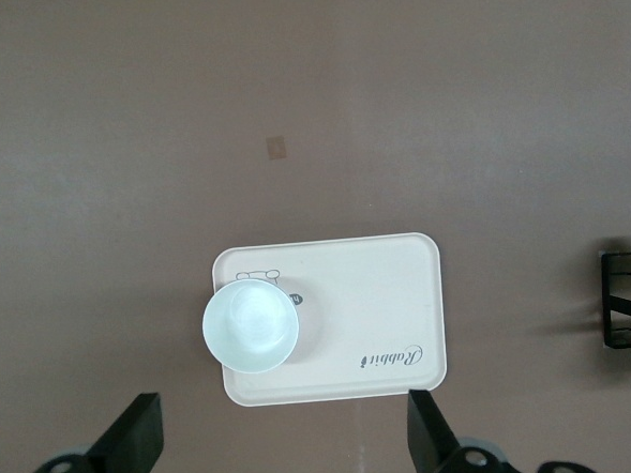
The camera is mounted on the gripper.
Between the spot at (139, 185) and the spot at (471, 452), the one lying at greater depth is the spot at (139, 185).
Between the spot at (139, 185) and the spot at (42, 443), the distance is 39.4 cm.
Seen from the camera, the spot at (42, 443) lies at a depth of 57.9 cm.
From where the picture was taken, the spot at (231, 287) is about 53.0 cm away.
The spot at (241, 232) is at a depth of 56.5 cm.
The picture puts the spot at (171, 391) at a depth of 57.5 cm.
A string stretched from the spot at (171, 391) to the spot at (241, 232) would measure 24.4 cm.
